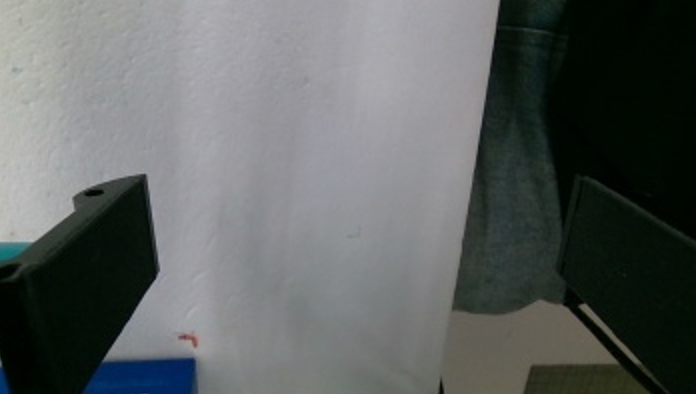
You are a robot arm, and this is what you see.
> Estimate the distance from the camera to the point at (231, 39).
18.0 cm.
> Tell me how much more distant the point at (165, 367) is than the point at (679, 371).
13.7 cm.
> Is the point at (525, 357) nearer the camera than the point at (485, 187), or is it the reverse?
The point at (485, 187).
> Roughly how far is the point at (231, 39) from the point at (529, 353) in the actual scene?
118.1 cm.
